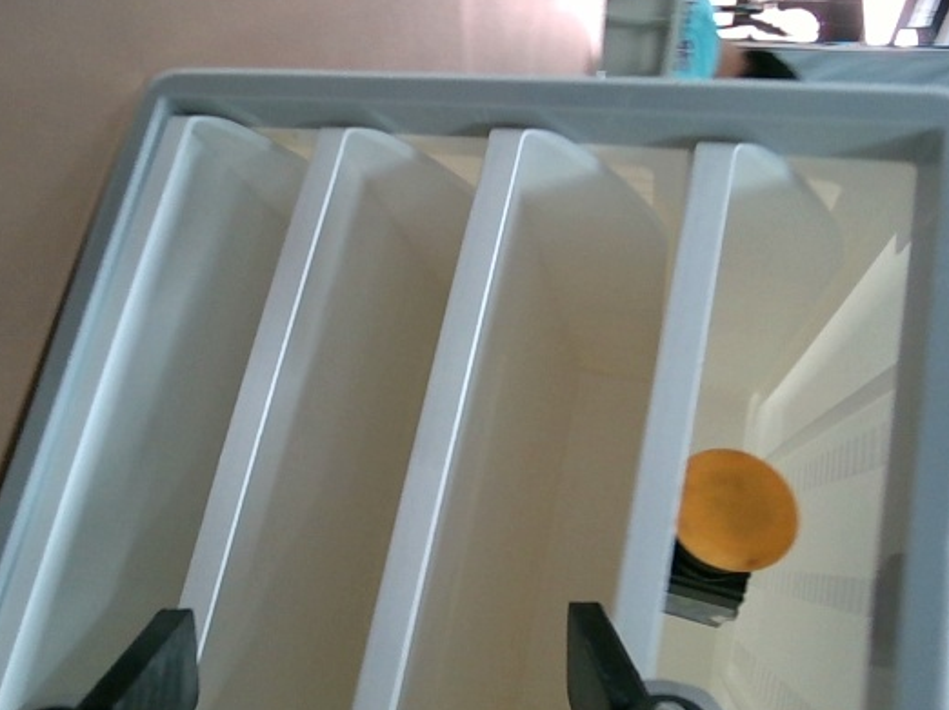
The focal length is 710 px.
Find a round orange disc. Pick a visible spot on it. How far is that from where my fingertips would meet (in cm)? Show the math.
Where the fingertips would meet: at (385, 628), depth ≈ 16.4 cm
Round orange disc: at (735, 509), depth ≈ 21.4 cm
Forward = object depth - fingertip depth = 21.4 - 16.4 = 5.0 cm
Right of the fingertips ≈ 10.4 cm
Down from the fingertips ≈ -1.7 cm
Distance = √(forward² + right² + down²) = √(5.0² + 10.4² + (-1.7)²) = 11.7 cm
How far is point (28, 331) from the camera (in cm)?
25.4
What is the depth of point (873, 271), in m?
0.254
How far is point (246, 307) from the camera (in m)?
0.339
